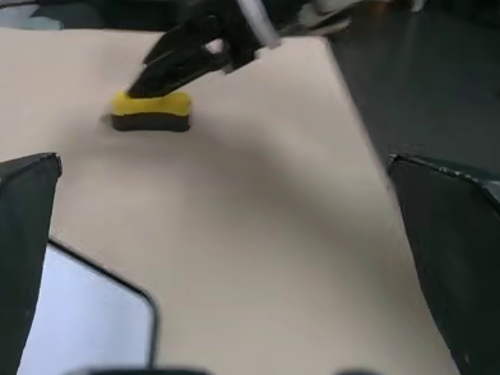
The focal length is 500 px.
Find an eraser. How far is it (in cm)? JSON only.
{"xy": [149, 110], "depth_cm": 41.6}
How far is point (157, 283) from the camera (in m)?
0.286
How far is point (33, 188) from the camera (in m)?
0.088
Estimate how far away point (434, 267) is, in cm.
8.6
